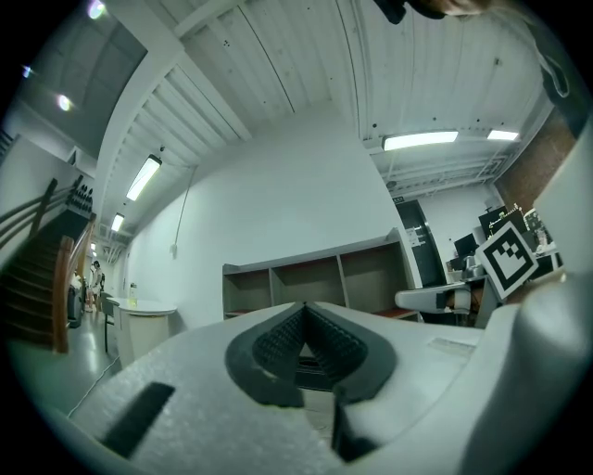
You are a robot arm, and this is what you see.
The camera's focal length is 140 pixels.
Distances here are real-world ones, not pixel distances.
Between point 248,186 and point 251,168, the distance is 0.20 meters.
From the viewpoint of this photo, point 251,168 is 1.11 meters away.
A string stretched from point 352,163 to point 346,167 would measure 0.05 meters.
